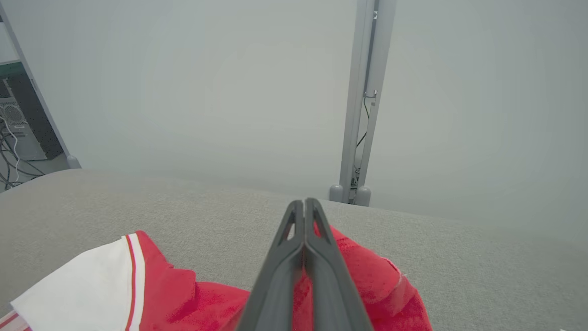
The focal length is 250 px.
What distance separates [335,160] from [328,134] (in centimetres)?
7.6

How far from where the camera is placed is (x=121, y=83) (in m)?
0.729

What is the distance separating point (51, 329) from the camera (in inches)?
8.12

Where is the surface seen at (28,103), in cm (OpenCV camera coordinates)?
(-123.0, -29.0, 114.9)

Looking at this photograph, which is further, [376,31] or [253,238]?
[376,31]

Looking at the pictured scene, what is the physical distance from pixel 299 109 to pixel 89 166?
81.7cm

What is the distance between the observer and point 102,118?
802 mm

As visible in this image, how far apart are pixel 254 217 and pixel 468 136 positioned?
1.704 feet

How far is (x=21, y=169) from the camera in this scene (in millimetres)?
1300

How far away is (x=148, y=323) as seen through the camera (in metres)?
0.204

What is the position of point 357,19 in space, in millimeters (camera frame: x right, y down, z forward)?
(131, -304, 535)

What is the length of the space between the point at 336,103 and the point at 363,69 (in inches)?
3.78

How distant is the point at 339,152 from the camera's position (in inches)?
26.23

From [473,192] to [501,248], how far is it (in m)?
0.335

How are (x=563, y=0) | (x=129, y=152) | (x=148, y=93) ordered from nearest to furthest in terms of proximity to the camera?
(x=563, y=0) < (x=148, y=93) < (x=129, y=152)

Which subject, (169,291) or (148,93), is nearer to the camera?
(169,291)

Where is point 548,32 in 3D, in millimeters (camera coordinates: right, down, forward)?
(476, -251, 448)

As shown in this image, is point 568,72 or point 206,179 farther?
point 206,179

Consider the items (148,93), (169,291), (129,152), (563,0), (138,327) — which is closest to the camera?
(138,327)

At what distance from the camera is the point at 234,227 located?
0.353 meters

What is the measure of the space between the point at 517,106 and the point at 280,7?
54.8cm

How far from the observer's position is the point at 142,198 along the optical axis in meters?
0.434

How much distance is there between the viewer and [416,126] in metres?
0.588
